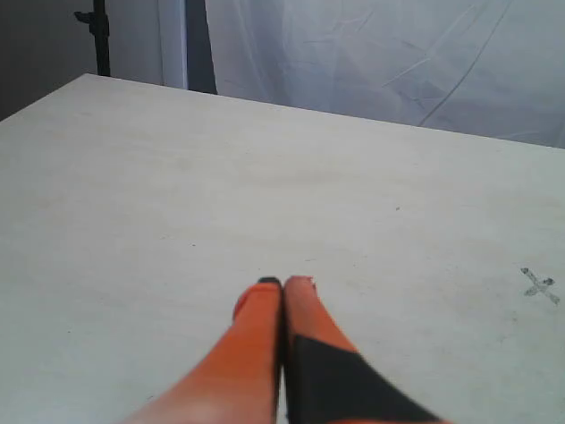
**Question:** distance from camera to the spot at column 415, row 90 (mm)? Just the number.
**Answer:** 794

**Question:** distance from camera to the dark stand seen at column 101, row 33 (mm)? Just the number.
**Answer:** 792

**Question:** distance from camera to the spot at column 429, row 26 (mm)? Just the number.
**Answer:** 730

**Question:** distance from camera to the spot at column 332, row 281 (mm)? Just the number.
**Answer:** 384

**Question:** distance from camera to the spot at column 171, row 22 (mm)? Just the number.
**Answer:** 1105

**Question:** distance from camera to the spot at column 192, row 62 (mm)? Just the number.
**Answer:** 1163

